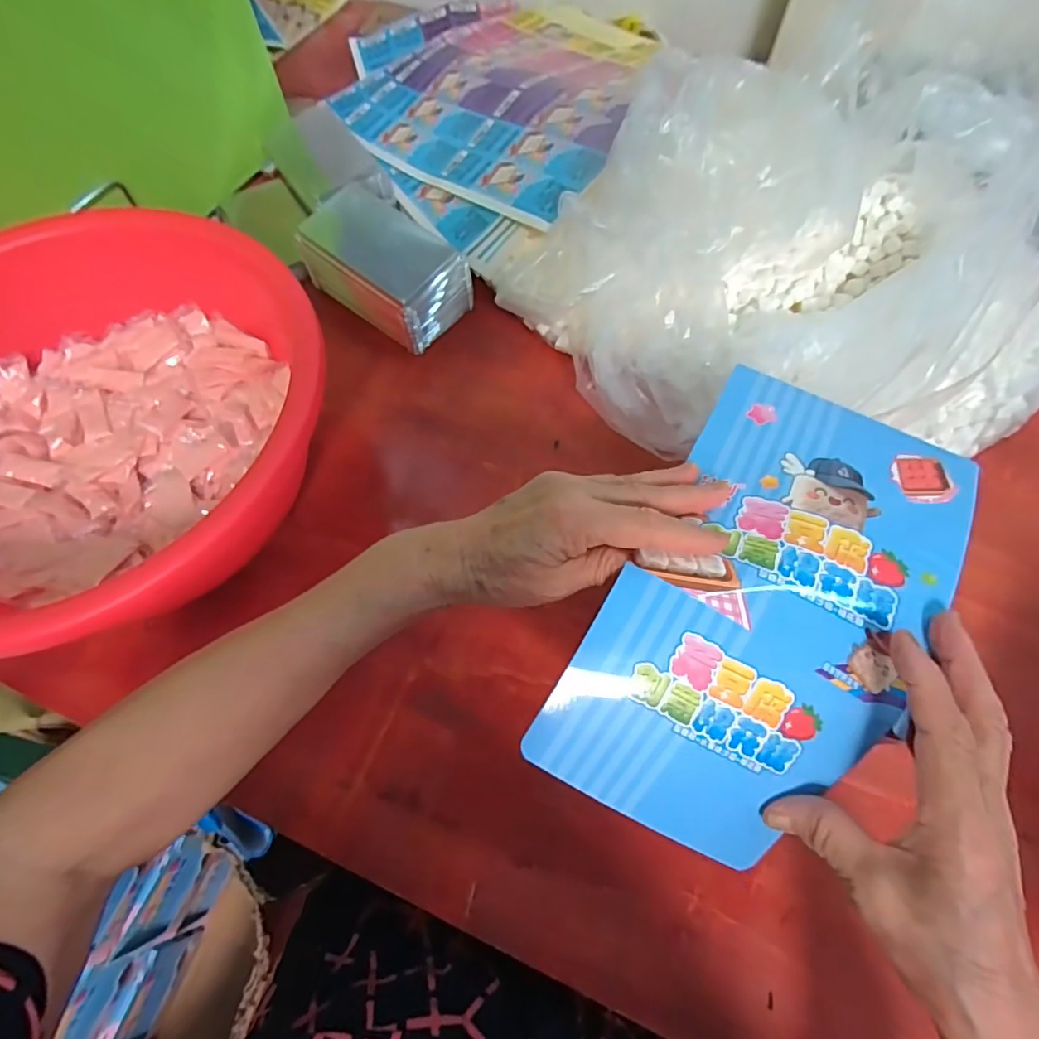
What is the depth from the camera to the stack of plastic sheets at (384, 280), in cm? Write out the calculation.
Edges: (310, 214), (457, 321)
Physical span across the line of sight: about 16.6 cm
Span in the image = sqrt((457 - 310)^2 + (321 - 214)^2) = 182 px
Focal length: about 550 px
Depth = focal length * physical span / span in the image = 550 * 16.6 / 182 = 50.2 cm
